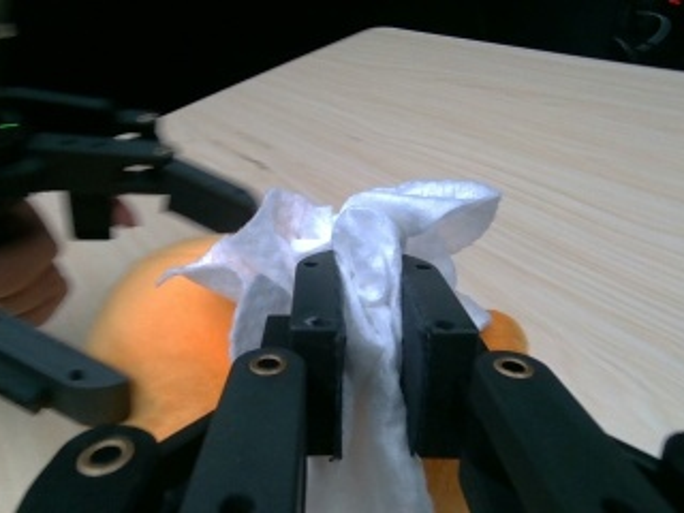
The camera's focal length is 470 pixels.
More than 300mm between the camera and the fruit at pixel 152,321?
Nope

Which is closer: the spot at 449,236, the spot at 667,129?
spot at 449,236

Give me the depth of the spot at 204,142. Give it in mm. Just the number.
449

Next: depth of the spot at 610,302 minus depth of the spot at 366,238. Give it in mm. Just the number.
148

